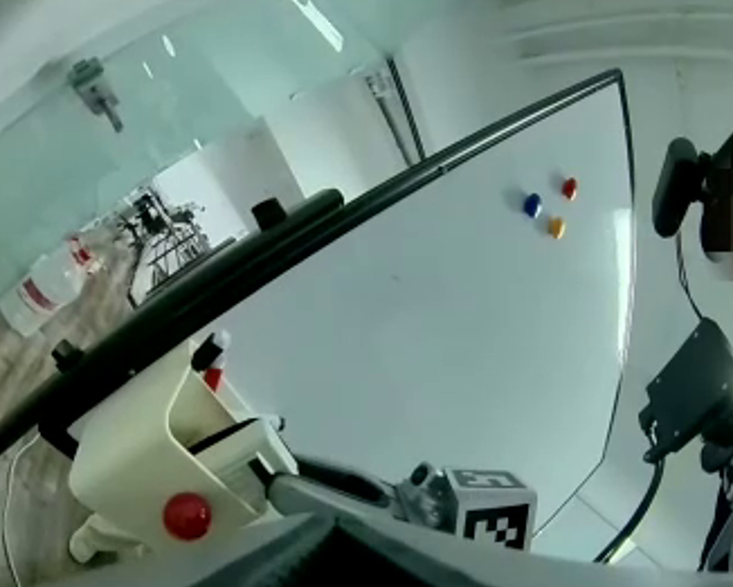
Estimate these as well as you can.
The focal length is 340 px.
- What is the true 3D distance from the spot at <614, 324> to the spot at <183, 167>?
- 347.6 cm
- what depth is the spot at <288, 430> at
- 31.4 cm
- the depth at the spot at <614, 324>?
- 66.1 cm
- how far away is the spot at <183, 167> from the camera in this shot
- 294.7 cm
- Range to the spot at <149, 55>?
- 62.6 cm
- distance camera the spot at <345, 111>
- 347.8 cm
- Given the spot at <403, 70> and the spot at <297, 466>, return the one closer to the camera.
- the spot at <297, 466>
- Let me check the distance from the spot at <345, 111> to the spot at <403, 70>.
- 196.1 cm
